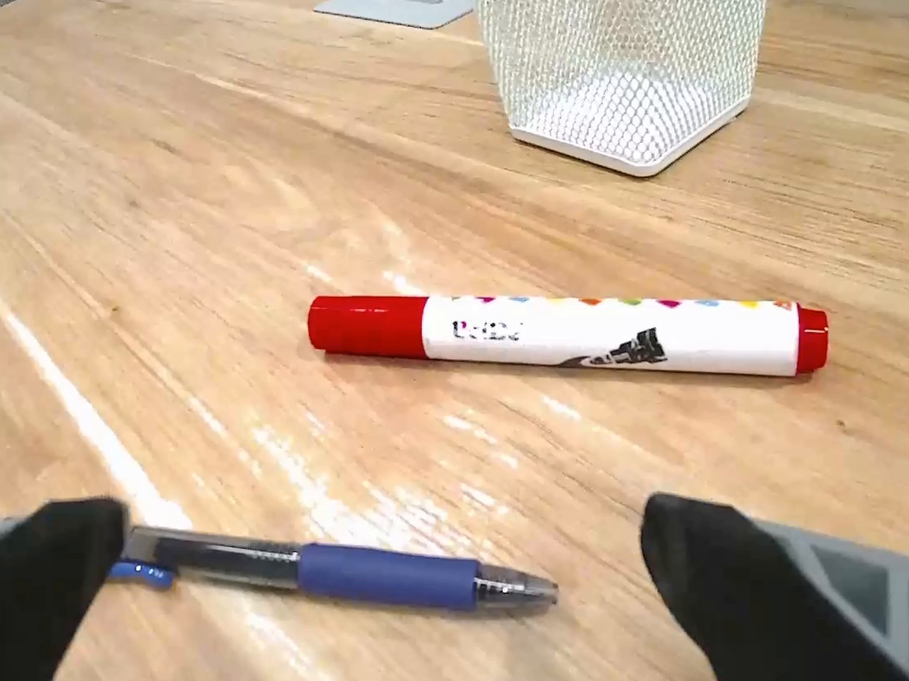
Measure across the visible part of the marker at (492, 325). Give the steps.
True span ≈ 13.5 cm
Endpoints: (308, 317), (827, 341)
Span in the image = √((827 - 308)² + (341 - 317)²) = 520 px
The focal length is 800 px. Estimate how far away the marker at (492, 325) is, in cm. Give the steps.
Depth = focal length · true span / span in the image = 800 · 13.5 / 520 = 20.8 cm
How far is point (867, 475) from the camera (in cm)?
16.6
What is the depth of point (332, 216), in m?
0.302
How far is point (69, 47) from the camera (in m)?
0.599
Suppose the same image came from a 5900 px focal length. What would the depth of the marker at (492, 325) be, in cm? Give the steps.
Depth = focal length · true span / span in the image = 5900 · 13.5 / 520 = 153.2 cm
